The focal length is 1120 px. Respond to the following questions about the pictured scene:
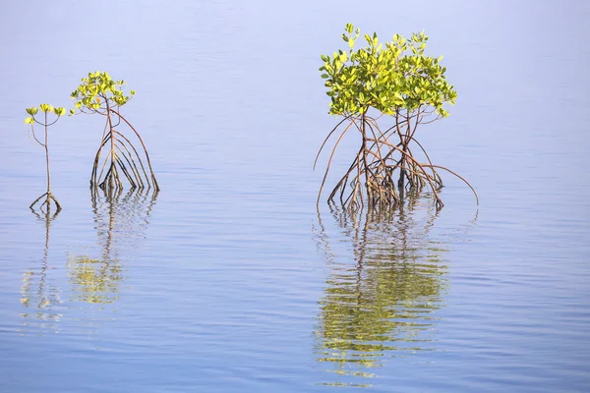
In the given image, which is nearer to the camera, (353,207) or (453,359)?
(453,359)

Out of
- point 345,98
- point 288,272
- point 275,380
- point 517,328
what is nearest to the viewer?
point 275,380

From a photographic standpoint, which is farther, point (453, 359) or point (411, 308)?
point (411, 308)

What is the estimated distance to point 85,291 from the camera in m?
23.3

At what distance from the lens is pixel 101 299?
22.7m

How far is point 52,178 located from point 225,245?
14.5 metres

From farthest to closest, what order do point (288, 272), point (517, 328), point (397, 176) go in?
point (397, 176) → point (288, 272) → point (517, 328)

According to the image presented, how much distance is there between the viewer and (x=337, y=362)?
18828 mm

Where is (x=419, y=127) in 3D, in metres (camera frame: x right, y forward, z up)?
(7.41, 66.75, 4.13)

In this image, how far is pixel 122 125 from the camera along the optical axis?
66.0m

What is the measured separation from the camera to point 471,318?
2188 cm

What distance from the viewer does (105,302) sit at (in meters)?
22.4

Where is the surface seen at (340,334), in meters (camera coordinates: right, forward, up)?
(0.83, 20.39, -2.51)

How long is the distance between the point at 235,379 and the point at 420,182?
22.6 m

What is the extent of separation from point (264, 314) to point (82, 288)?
14.1 ft

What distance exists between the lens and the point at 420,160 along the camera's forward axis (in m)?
50.8

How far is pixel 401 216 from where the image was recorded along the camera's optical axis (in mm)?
34094

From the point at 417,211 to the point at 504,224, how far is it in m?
2.93

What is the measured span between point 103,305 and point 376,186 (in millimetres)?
14084

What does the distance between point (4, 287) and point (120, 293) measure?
98.9 inches

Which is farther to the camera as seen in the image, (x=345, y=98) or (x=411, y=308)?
(x=345, y=98)

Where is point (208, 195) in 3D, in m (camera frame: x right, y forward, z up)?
(-2.97, 38.62, 0.05)

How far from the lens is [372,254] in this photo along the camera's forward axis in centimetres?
2809
